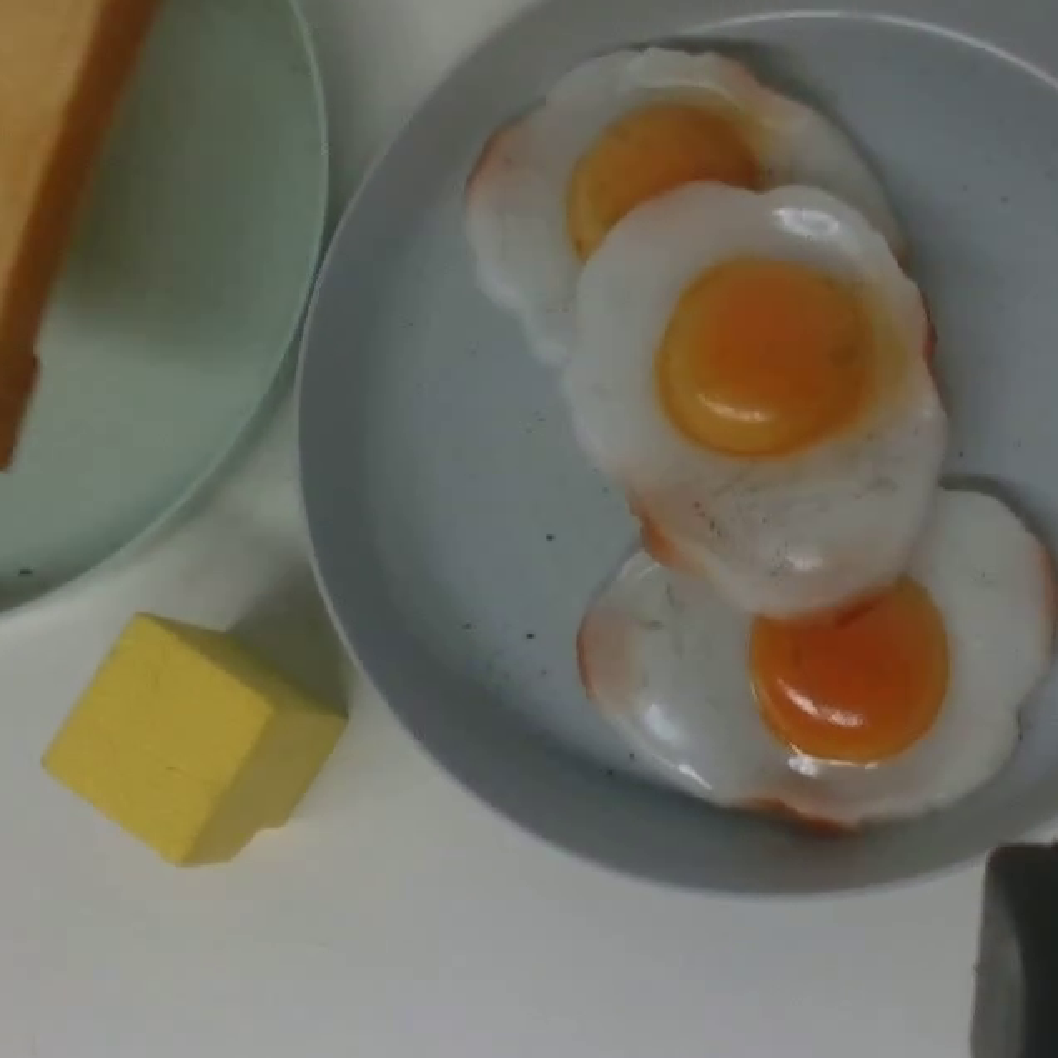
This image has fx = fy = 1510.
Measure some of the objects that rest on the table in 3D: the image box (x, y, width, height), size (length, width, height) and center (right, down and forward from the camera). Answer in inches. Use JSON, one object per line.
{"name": "yellow cube", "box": [45, 614, 301, 251], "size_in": [1.5, 1.5, 1.4], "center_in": [-2.4, 1.6, 11.8]}

